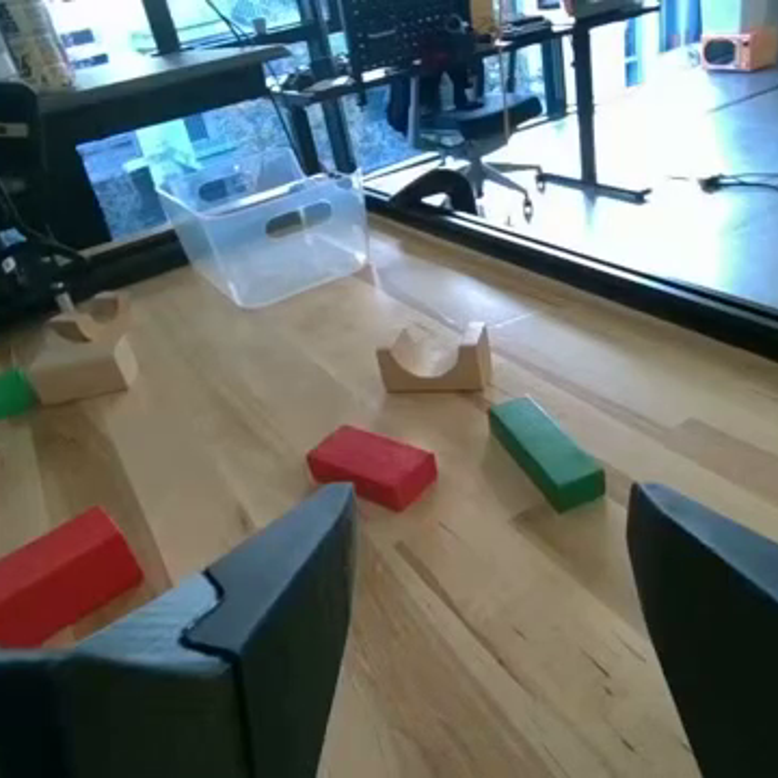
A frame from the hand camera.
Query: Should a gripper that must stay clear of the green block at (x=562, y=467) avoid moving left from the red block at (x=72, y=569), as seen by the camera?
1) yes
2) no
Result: 2
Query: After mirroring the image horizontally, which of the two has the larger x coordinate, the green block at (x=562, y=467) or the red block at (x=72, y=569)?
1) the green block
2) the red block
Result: 2
